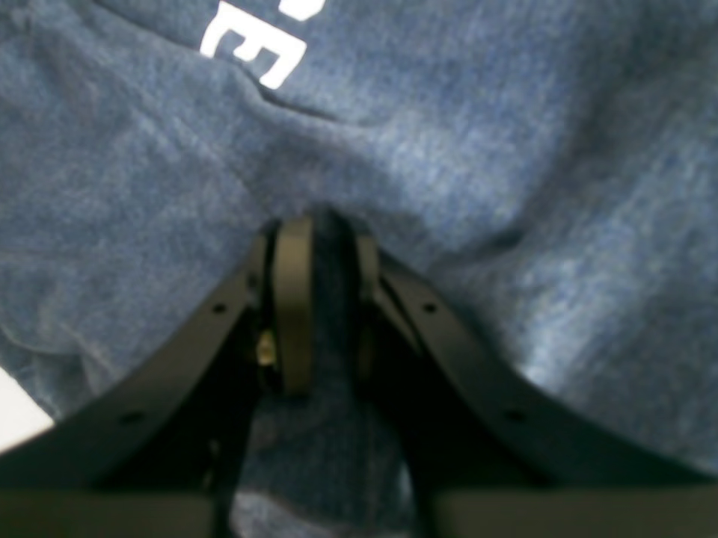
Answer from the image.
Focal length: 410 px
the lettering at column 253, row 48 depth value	0.122 m
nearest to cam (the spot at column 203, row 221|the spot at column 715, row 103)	the spot at column 715, row 103
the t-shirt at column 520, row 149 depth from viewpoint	0.103 m
